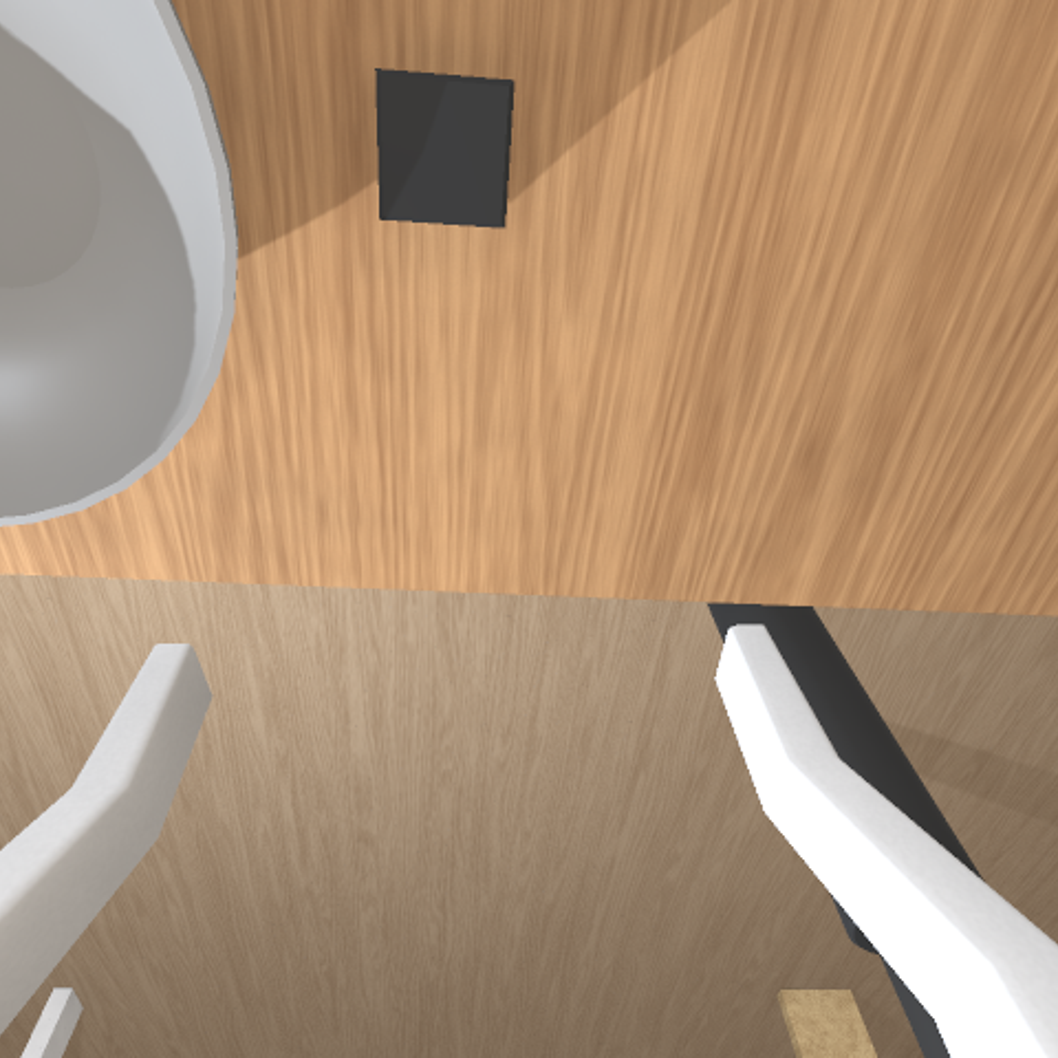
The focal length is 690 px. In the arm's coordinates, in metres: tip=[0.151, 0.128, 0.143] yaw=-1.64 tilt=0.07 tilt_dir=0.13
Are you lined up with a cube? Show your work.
Cube: at (444, 148)
Spot straight below the gripper: (475, 381)
Gap right in the picture ≈ -0.005 m
Gap up in the picture ≈ 0.079 m
Picture right, in the arm's axes = (cos(yaw), sin(yaw)) = (cos(-1.64), sin(-1.64)) = (-0.069, -0.998)
Picture up, in the arm's axes = (-sin(yaw), cos(yaw)) = (0.998, -0.069)
Move = gap right × picture right + gap up × picture up = -0.005 × (-0.069, -0.998) + 0.079 × (0.998, -0.069) = (0.079, 0.000) m
Goal = tip + move = (0.151, 0.128) + (0.079, 0.000) = (0.230, 0.128) m
Distance to move = √(0.079² + 0.000²) = 0.079 m
Lined up (within 0.02 m)? 0.079 ≥ 0.02, so no
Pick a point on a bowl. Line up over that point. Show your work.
Bowl: at (5, 254)
Spot straight below the gripper: (475, 381)
Gap right in the picture ≈ -0.150 m
Gap up in the picture ≈ 0.047 m
Picture right, in the arm's axes = (cos(yaw), sin(yaw)) = (cos(-1.64), sin(-1.64)) = (-0.069, -0.998)
Picture up, in the arm's axes = (-sin(yaw), cos(yaw)) = (0.998, -0.069)
Move = gap right × picture right + gap up × picture up = -0.150 × (-0.069, -0.998) + 0.047 × (0.998, -0.069) = (0.057, 0.146) m
Goal = tip + move = (0.151, 0.128) + (0.057, 0.146) = (0.208, 0.274) m
Distance to move = √(0.057² + 0.146²) = 0.157 m
Lined up to begin with (within 0.02 m)? 0.157 ≥ 0.02, so no
